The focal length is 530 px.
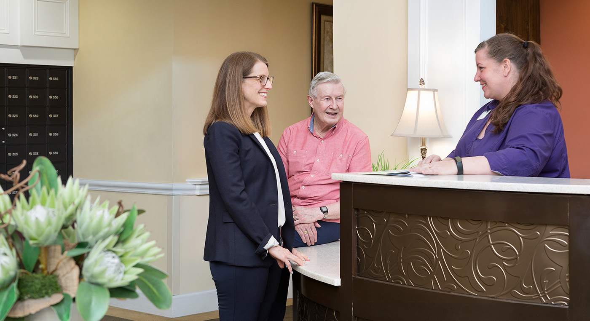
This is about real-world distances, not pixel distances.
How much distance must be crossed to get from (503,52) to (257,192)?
113cm

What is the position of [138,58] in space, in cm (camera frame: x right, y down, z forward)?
(-132, -86, 448)

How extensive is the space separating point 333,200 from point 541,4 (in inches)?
124

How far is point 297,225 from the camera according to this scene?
259cm

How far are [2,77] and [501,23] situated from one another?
3.94 m

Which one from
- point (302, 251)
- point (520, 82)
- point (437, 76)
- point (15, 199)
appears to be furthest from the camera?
point (437, 76)

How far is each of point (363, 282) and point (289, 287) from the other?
3.04 meters

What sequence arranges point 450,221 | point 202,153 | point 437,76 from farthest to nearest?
point 202,153 > point 437,76 > point 450,221

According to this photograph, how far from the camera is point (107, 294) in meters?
0.79

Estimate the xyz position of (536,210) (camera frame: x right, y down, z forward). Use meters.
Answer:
(0.72, 0.15, 1.59)

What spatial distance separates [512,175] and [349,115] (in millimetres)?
2000

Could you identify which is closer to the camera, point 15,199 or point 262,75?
point 15,199

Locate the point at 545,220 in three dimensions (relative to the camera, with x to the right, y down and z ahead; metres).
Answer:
(0.74, 0.18, 1.58)

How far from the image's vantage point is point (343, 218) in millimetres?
2021

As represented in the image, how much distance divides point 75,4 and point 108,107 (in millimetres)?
975

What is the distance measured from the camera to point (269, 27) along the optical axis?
4.88 m

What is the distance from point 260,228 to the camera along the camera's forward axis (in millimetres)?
2096

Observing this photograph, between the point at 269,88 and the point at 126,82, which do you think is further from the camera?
the point at 126,82

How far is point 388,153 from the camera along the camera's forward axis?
3.65 m

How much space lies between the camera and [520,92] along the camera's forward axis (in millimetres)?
2041

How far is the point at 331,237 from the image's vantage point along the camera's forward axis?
2.68 meters

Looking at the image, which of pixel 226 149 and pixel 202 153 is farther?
pixel 202 153

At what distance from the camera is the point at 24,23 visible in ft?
14.7
